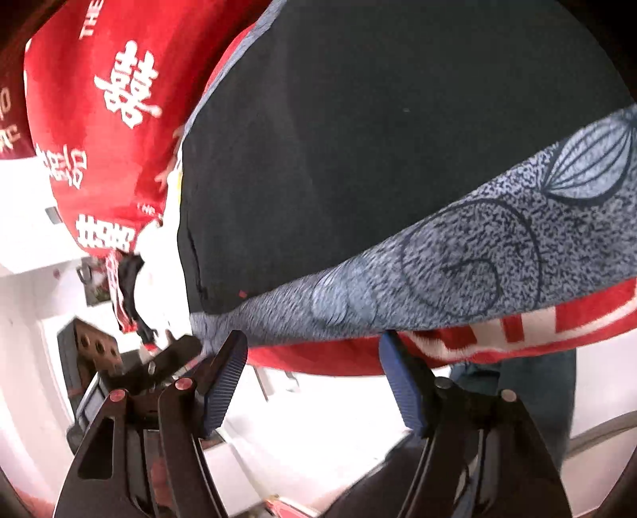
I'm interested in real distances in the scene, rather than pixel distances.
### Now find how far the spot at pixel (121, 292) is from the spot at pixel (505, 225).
Straight-line distance, the spot at pixel (505, 225) to the spot at pixel (121, 292): 142.7 centimetres.

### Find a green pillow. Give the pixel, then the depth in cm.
The camera can't see the green pillow from here.

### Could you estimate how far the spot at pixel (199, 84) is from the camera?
Seen from the camera, the spot at pixel (199, 84) lies at a depth of 33.4 centimetres.

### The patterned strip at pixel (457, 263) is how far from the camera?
Seen from the camera, the patterned strip at pixel (457, 263) lies at a depth of 6.4 centimetres.

